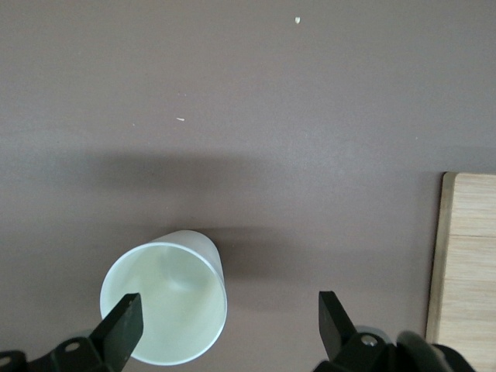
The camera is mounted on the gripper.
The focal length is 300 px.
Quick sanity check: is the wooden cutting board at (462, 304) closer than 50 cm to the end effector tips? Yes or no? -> yes
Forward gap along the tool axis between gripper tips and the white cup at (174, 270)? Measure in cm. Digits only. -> 9.1
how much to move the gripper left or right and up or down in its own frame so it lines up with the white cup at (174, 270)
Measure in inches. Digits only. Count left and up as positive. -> +2.1, -0.9
